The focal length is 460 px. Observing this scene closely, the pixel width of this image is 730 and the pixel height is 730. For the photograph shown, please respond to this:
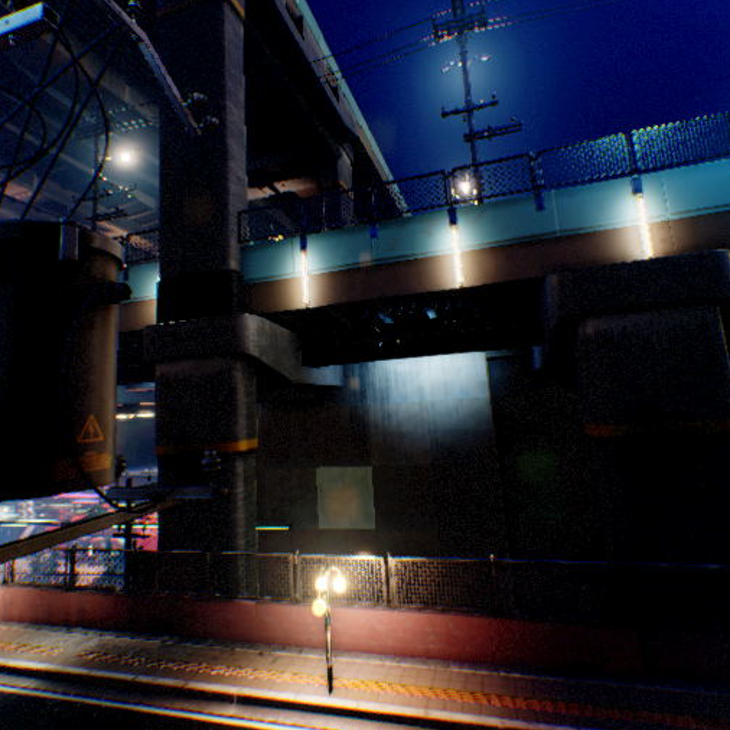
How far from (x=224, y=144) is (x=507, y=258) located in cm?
1072

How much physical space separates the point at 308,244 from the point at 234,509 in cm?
899

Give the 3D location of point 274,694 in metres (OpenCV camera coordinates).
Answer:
(-1.92, 6.99, 10.44)

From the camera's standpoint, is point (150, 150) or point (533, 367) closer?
point (533, 367)

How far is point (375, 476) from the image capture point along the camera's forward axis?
23433 mm

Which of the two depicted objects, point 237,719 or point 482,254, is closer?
point 237,719

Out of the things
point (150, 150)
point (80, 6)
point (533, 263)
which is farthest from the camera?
point (150, 150)

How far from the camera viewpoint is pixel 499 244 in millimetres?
13744

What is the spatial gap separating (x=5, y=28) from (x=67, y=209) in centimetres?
4189

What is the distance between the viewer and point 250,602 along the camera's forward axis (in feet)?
42.0

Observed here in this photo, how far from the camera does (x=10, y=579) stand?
15133mm

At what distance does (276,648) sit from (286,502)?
12508 mm

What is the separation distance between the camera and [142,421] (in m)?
66.9

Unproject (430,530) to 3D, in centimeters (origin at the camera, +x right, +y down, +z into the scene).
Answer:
(313, 770, 2256)

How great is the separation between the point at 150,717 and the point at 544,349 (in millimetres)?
14503

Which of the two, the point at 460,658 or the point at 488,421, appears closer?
the point at 460,658

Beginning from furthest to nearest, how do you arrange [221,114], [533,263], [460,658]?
[221,114] → [533,263] → [460,658]

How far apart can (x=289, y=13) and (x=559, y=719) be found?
1122 inches

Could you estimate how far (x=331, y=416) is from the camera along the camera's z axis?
956 inches

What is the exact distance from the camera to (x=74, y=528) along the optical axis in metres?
3.08

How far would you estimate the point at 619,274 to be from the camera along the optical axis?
12.0 m

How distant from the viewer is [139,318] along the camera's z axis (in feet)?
56.9

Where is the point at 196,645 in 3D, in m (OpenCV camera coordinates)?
(-4.43, 7.34, 12.77)
